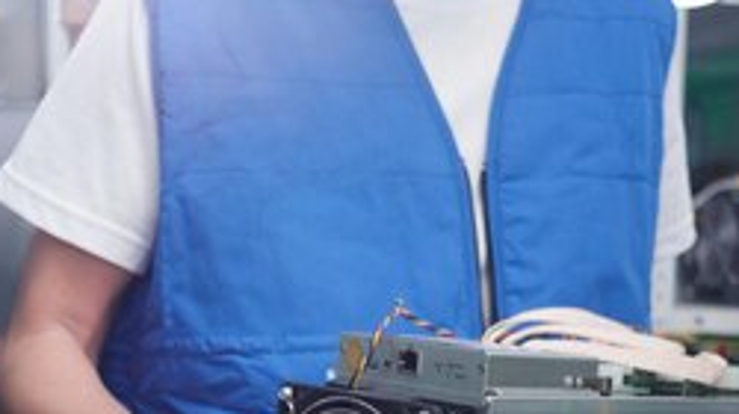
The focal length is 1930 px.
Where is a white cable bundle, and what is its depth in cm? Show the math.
Location: (607, 344)
Opposite edges: (495, 323), (728, 368)
Size in pixels = √((728 − 495)² + (368 − 323)²) = 237 px
Real size ≈ 17.6 cm
Depth = focal length × real size / size in pixels = 1930 × 17.6 / 237 = 143.3 cm
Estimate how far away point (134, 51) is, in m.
1.477
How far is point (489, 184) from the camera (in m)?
1.494
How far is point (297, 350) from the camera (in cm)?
144.1
